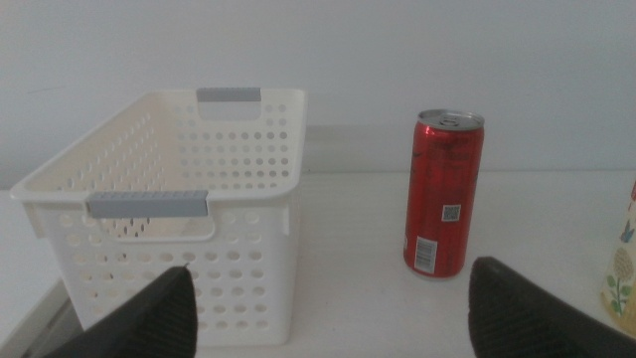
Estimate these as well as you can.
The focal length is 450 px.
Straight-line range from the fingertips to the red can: twenty-six centimetres.
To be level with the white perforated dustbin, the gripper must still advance fourteen centimetres.
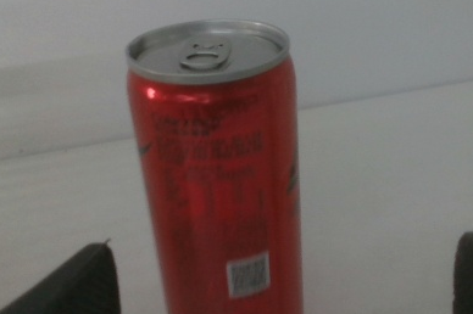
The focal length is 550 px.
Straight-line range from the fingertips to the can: five centimetres.
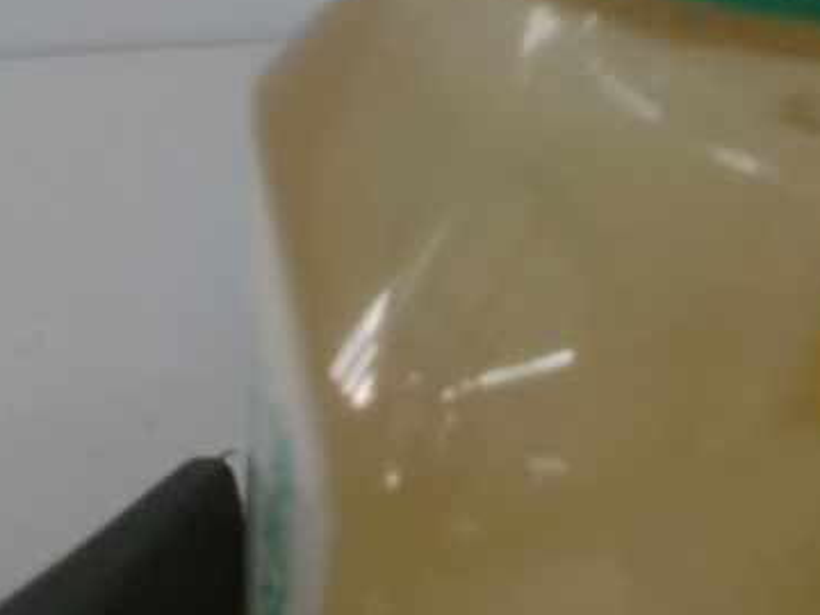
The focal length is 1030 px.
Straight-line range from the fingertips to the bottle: nineteen centimetres.
